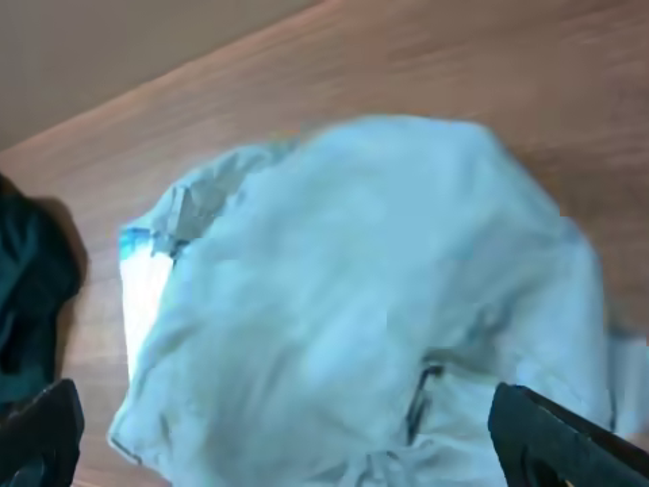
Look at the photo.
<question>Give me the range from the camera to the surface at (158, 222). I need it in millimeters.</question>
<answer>The camera's distance to the surface at (158, 222) comes out to 446 mm.</answer>
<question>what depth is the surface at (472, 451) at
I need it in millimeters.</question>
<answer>The camera sees the surface at (472, 451) at a depth of 275 mm.</answer>
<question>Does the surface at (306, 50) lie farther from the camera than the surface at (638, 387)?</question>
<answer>Yep</answer>
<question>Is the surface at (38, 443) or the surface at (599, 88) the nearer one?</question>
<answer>Weighing the surface at (38, 443) against the surface at (599, 88) for camera distance, the nearer is the surface at (38, 443).</answer>
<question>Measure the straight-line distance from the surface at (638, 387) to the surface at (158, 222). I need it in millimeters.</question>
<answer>The straight-line distance between the surface at (638, 387) and the surface at (158, 222) is 412 mm.</answer>
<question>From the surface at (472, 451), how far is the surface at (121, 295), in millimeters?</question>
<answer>The distance of the surface at (472, 451) from the surface at (121, 295) is about 435 mm.</answer>
